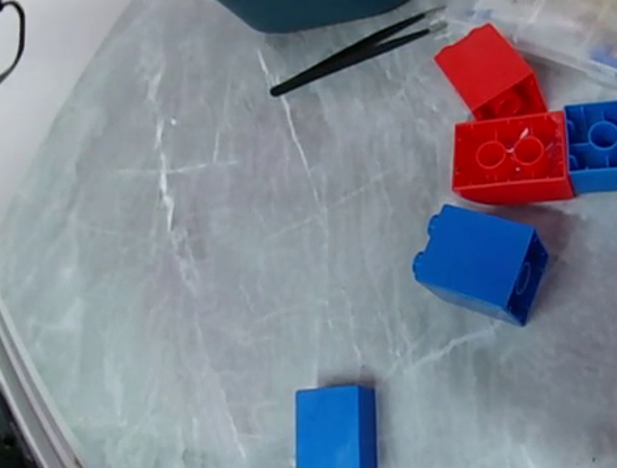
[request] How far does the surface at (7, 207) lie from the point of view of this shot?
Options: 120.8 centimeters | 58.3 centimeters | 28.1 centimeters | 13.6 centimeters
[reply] 58.3 centimeters
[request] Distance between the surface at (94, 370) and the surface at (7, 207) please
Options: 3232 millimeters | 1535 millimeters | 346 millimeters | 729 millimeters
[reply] 346 millimeters
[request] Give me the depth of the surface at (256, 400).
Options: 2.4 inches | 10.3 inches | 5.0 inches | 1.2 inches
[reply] 10.3 inches
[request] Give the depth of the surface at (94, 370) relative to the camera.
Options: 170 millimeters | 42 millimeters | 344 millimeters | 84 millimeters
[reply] 344 millimeters
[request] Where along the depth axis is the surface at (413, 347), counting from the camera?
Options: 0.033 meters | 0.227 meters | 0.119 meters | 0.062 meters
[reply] 0.227 meters
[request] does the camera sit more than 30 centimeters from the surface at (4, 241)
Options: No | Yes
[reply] Yes
